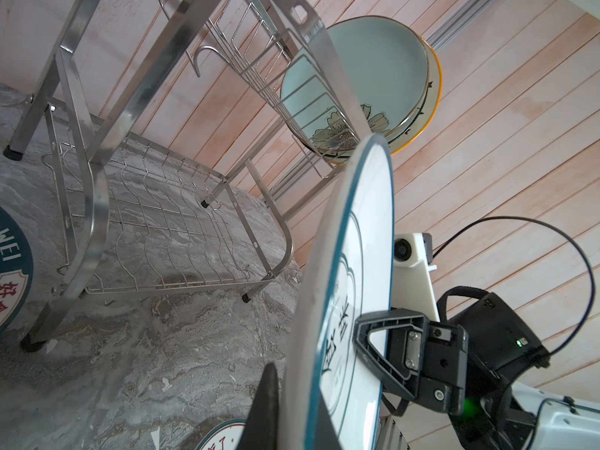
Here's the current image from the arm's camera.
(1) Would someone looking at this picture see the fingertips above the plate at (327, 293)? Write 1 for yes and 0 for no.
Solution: 0
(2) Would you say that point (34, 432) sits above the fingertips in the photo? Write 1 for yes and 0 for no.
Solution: 0
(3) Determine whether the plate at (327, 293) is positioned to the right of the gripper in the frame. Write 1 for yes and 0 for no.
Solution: 1
